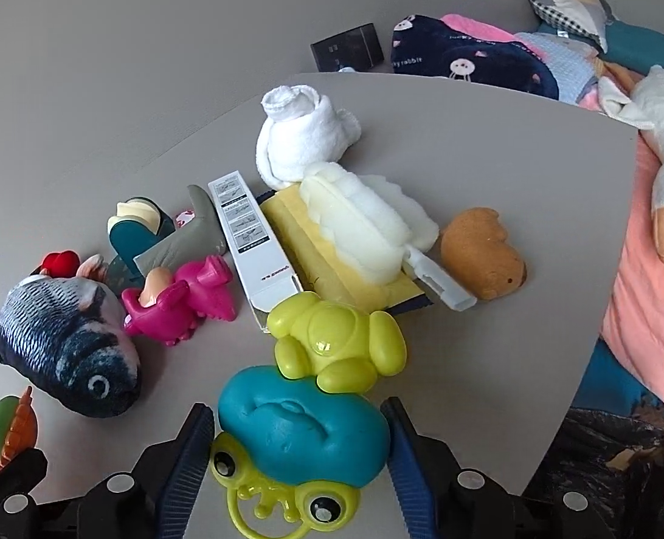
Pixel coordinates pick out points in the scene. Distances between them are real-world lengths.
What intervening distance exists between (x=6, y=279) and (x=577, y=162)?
1.968 feet

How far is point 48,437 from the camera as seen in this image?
0.549 feet

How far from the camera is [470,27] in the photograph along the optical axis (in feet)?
1.862

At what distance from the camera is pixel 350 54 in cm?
60.5

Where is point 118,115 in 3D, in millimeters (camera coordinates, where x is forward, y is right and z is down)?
(383, -256, -202)

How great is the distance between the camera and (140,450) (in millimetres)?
153

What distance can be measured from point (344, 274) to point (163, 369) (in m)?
0.113

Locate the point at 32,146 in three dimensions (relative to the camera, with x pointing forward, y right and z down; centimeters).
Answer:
(31.3, -33.7, -15.9)

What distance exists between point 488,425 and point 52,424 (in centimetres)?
24.9

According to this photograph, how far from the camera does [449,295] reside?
152 mm

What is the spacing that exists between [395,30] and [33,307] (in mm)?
703

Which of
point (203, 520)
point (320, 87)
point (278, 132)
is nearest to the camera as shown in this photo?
point (203, 520)

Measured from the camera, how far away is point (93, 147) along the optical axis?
374 millimetres

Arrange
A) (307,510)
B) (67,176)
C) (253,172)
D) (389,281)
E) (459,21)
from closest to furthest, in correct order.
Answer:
(307,510) → (389,281) → (253,172) → (67,176) → (459,21)

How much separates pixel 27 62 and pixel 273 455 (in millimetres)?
472

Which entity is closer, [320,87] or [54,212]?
[54,212]

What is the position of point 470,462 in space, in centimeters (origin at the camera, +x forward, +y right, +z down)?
(12.3, 5.5, 7.2)

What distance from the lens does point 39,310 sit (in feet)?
0.613

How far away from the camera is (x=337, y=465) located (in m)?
0.089

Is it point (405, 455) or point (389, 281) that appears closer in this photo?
point (405, 455)

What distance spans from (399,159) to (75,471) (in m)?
0.307

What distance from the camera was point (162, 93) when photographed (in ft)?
1.358

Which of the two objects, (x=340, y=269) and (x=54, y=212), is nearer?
(x=340, y=269)
